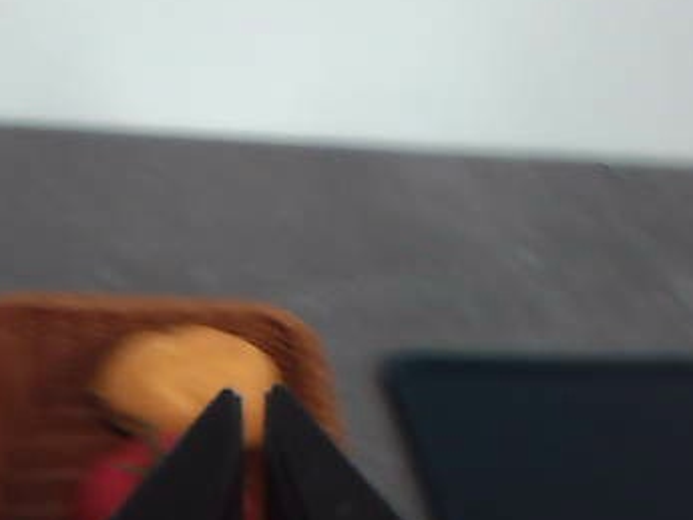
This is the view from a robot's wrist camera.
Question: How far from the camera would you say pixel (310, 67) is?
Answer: It's roughly 76.7 centimetres from the lens.

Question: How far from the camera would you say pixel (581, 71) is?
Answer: It's about 84.2 centimetres away.

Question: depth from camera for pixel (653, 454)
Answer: Maybe 60.0 centimetres.

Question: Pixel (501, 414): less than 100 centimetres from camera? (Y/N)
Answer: Y

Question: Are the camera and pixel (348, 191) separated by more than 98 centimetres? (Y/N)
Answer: N

